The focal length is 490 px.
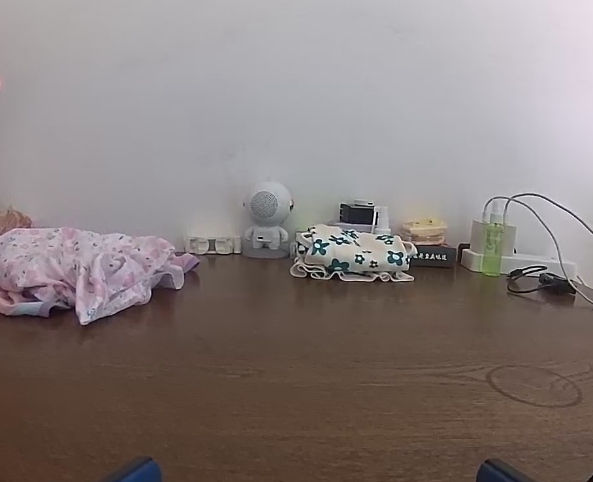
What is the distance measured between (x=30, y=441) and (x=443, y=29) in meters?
0.915

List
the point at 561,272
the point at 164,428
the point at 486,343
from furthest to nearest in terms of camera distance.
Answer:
1. the point at 561,272
2. the point at 486,343
3. the point at 164,428

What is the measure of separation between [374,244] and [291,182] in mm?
253

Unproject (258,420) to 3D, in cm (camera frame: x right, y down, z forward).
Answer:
(-2.2, 10.3, 26.5)

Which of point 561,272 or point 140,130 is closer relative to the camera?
point 561,272

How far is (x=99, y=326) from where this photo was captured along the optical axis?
0.433 meters

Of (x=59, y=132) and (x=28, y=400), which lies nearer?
(x=28, y=400)

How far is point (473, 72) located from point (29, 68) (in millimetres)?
874

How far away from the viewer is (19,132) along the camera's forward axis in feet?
2.855

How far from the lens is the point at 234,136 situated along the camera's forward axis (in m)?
0.878

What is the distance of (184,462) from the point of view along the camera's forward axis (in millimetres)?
218

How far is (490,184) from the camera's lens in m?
0.886

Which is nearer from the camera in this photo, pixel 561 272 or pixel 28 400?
pixel 28 400

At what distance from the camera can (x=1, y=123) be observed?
0.866 meters

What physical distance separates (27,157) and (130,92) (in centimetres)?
24.9

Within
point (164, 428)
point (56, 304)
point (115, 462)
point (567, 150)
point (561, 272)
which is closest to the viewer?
point (115, 462)

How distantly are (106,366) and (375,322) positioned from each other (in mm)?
258

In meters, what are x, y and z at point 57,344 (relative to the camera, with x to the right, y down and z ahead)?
(-0.209, 0.081, 0.379)

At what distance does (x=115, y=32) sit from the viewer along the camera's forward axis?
0.849 metres

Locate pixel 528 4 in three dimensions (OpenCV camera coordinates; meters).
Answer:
(0.454, -0.512, 0.832)

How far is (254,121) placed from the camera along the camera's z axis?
87.5cm

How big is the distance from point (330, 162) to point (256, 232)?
7.37 inches

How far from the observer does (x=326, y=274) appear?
663mm
